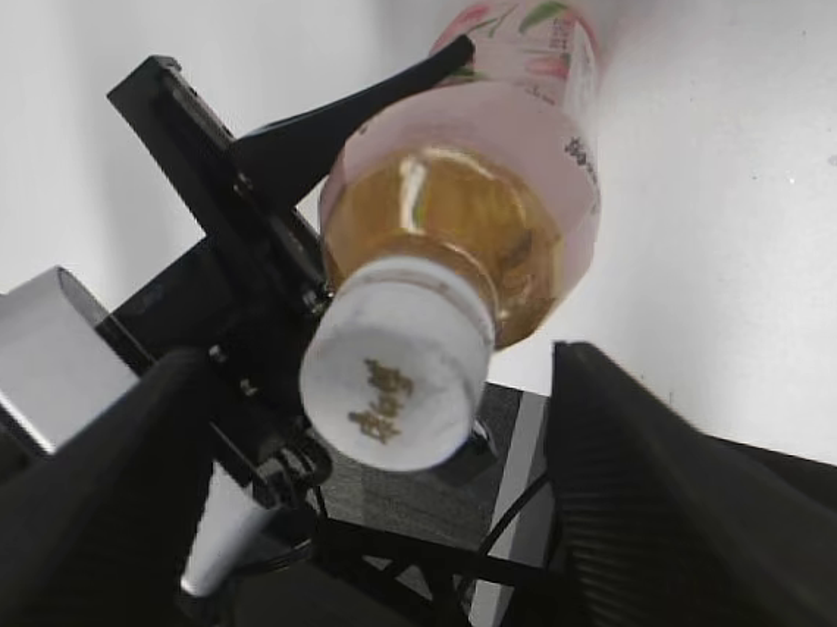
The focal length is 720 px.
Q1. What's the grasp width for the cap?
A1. 0.030 metres.

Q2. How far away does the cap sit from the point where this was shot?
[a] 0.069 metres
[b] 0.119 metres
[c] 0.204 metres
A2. [b]

